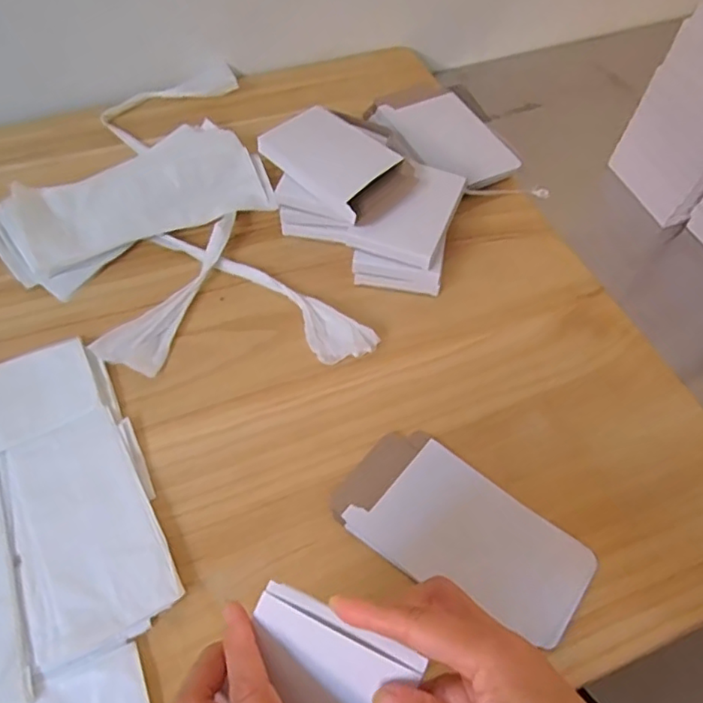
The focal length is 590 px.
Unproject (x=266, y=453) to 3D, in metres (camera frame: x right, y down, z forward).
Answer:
(-0.072, 0.086, 0.497)

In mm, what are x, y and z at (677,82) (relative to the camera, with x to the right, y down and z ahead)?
(368, -303, 663)

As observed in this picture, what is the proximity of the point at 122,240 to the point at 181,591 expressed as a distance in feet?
1.188

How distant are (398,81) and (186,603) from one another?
69.8 cm

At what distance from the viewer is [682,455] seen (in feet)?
1.674

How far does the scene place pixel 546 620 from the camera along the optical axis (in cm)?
42.6

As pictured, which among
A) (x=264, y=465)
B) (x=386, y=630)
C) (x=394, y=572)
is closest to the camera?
(x=386, y=630)

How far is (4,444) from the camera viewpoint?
1.587ft

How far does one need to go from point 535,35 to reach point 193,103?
1.808 ft

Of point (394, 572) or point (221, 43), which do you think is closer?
point (394, 572)

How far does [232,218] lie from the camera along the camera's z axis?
0.625 m

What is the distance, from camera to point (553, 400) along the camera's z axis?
54.1 cm

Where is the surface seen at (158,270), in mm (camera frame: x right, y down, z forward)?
(-198, -83, 603)

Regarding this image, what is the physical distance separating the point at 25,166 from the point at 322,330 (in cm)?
42.2

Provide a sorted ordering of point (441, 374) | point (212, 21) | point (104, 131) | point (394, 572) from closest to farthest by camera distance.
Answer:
point (394, 572) → point (441, 374) → point (104, 131) → point (212, 21)

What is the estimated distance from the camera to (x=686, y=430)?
1.716 feet

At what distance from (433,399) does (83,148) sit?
20.12 inches

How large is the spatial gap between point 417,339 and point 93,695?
1.253 ft

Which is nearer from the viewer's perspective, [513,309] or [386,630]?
[386,630]

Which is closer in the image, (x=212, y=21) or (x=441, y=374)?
(x=441, y=374)

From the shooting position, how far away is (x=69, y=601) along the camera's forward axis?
41.8 cm

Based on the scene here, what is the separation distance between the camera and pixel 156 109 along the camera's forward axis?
76.4cm

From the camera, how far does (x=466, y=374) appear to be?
546mm
